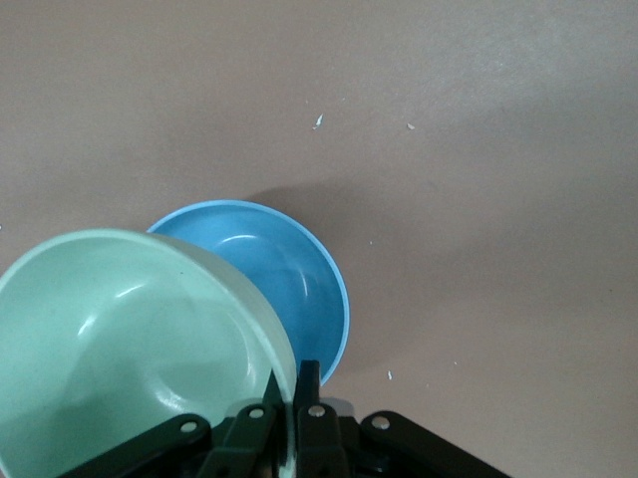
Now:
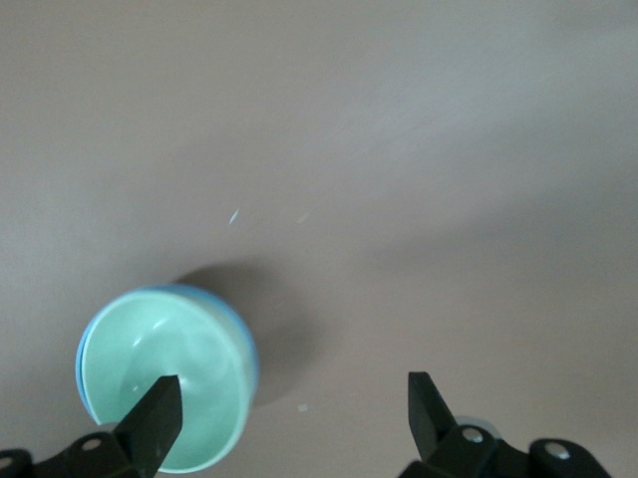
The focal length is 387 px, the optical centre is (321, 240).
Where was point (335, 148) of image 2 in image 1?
[456, 30]
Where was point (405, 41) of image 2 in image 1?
out of view
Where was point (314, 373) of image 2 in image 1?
[403, 333]
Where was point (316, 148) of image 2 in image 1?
[430, 29]
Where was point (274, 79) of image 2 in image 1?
out of view
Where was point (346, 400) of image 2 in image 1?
[441, 369]
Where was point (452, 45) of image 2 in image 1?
out of view
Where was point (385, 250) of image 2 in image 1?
[512, 176]
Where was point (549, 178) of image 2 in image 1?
out of view
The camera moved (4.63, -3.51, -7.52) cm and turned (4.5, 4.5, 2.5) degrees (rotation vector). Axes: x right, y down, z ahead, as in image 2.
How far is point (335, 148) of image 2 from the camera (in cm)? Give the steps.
Match in image 1: (456, 30)
Lens distortion: small
With the camera's turn undone = (456, 30) rotated by (-4.5, -4.5, -2.5) degrees = (410, 67)
Disparity in y = 67 - 148 = -81 px
Pixels from centre = 67 - 240 = -173 px
Depth = (focal length * move down - pixels from centre * move ahead) / disparity = (387 * (-3.51) - (-173) * (-7.52)) / (-81) = (-1358.37 - 1300.96) / (-81) = -2659.33 / (-81) = 32.8 cm
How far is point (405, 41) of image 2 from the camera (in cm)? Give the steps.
Match in image 1: out of view, so can't triangulate
Estimated depth ≈ 31.3 cm
